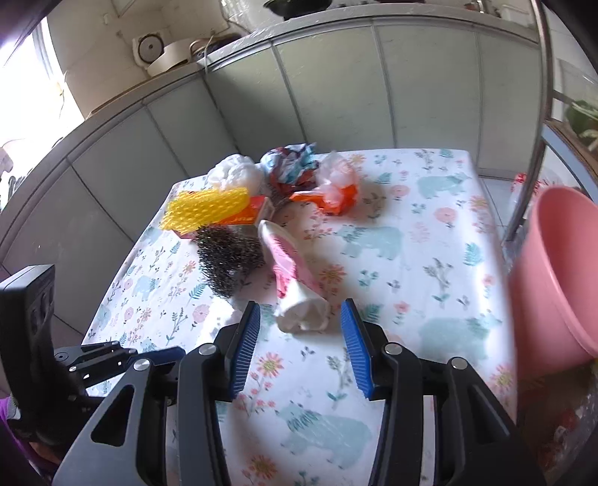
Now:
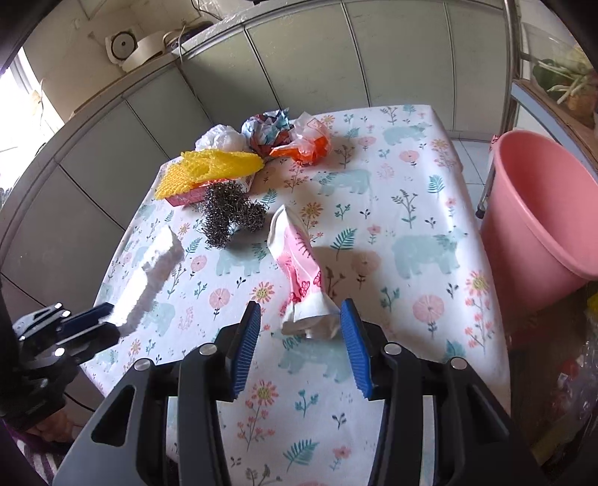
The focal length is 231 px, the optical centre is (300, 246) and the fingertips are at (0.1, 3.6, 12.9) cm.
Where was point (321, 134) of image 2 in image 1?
[351, 181]
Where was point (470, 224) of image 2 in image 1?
[505, 308]
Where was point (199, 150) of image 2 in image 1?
[212, 181]
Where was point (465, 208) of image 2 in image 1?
[501, 288]
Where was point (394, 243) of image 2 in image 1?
[422, 327]
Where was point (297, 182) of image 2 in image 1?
[318, 235]
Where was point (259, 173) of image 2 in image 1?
[276, 216]
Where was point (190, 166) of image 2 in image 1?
[199, 199]
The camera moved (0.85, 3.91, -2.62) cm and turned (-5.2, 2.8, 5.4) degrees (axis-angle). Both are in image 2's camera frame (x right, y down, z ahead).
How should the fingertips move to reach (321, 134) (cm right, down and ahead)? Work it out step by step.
Same point in image 1: (351, 181)
Lens distortion: too large to triangulate
Depth ~ 23.9 cm
Right of the camera ~ 2.4 cm
Down from the camera ~ -12.7 cm
Offset = (right, down, depth) - fingertips = (2.4, -12.7, 23.9) - (0.1, 3.6, 12.9) = (2.3, -16.3, 11.0) cm
Between the fingers? no
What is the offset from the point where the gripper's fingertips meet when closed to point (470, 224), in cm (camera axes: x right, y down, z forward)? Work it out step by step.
Same point in image 1: (505, 308)
Lens distortion: too large to triangulate
Depth ~ 15.2 cm
Right of the camera ~ 14.1 cm
Down from the camera ~ -1.8 cm
Offset = (right, down, depth) - fingertips = (14.1, -1.8, 15.2) - (0.1, 3.6, 12.9) = (14.0, -5.4, 2.3) cm
Between the fingers? no
